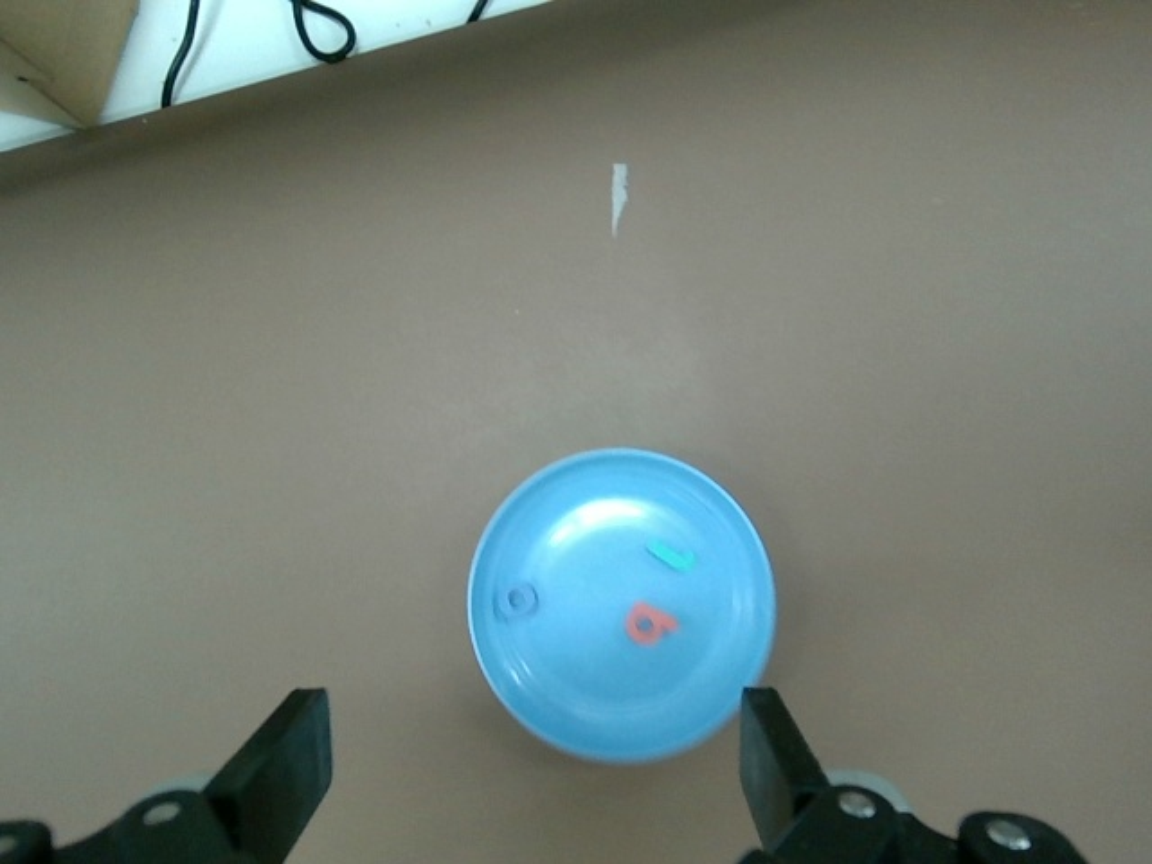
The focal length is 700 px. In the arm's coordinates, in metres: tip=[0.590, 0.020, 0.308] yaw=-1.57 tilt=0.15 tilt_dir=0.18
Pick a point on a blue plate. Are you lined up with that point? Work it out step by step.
Blue plate: pixel (621, 598)
Going straight down, the gripper lands at: (580, 561)
Offset right in the picture ≈ 0.027 m
Offset up in the picture ≈ -0.024 m
Picture right, in the arm's axes = (cos(yaw), sin(yaw)) = (cos(-1.57), sin(-1.57)) = (0.001, -1.000)
Picture up, in the arm's axes = (-sin(yaw), cos(yaw)) = (1.000, 0.001)
Move = offset right × picture right + offset up × picture up = 0.027 × (0.001, -1.000) + (-0.024) × (1.000, 0.001) = (-0.024, -0.027) m
Target = tip + move = (0.590, 0.020) + (-0.024, -0.027) = (0.566, -0.007) m
Distance to move = √((-0.024)² + (-0.027)²) = 0.036 m
Lined up (within 0.02 m)? 0.036 ≥ 0.02, so no
